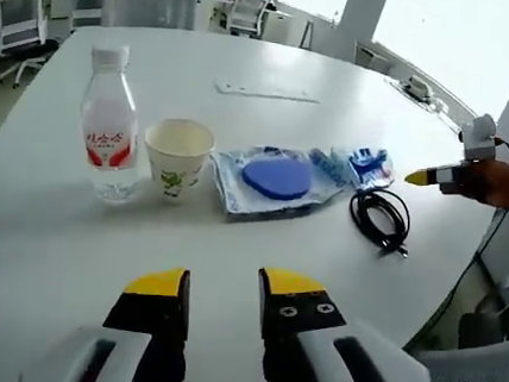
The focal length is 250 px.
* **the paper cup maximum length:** 0.092 metres
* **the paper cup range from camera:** 0.290 metres
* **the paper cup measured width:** 0.056 metres
